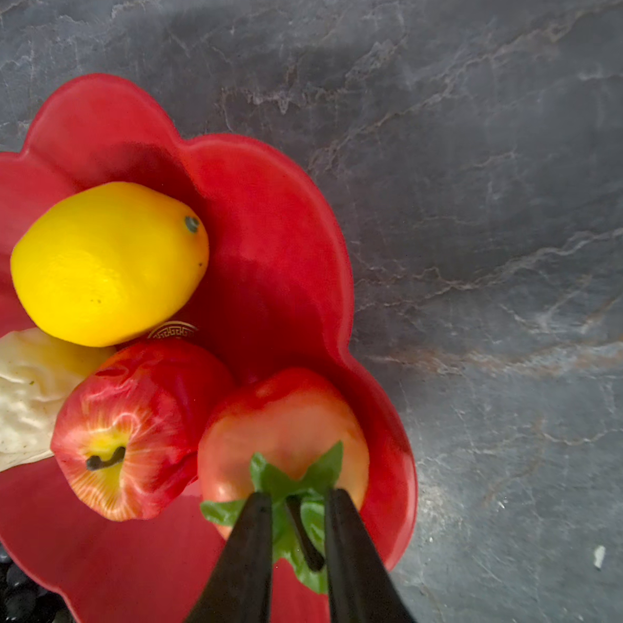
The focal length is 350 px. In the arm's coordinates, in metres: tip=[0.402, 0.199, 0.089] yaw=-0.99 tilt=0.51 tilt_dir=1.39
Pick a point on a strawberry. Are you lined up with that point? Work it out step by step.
Strawberry: pixel (282, 418)
Spot straight below the gripper: (291, 507)
Gap right in the image ≈ -0.010 m
Gap up in the image ≈ 0.015 m
Image right, in the arm's axes = (cos(yaw), sin(yaw)) = (cos(-0.99), sin(-0.99)) = (0.549, -0.836)
Image up, in the arm's axes = (-sin(yaw), cos(yaw)) = (0.836, 0.549)
Move = gap right · image right + gap up · image up = -0.010 · (0.549, -0.836) + 0.015 · (0.836, 0.549) = (0.007, 0.017) m
Goal = tip + move = (0.402, 0.199) + (0.007, 0.017) = (0.409, 0.216) m
Distance to move = √(0.007² + 0.017²) = 0.018 m
Lined up (within 0.02 m)? 0.018 < 0.02, so yes
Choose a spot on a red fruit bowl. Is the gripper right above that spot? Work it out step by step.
Red fruit bowl: pixel (272, 221)
Spot straight below the gripper: (291, 507)
Gap right in the image ≈ -0.025 m
Gap up in the image ≈ 0.074 m
Image right, in the arm's axes = (cos(yaw), sin(yaw)) = (cos(-0.99), sin(-0.99)) = (0.549, -0.836)
Image up, in the arm's axes = (-sin(yaw), cos(yaw)) = (0.836, 0.549)
Move = gap right · image right + gap up · image up = -0.025 · (0.549, -0.836) + 0.074 · (0.836, 0.549) = (0.048, 0.062) m
Goal = tip + move = (0.402, 0.199) + (0.048, 0.062) = (0.450, 0.261) m
Distance to move = √(0.048² + 0.062²) = 0.078 m
Lined up (within 0.02 m)? 0.078 ≥ 0.02, so no
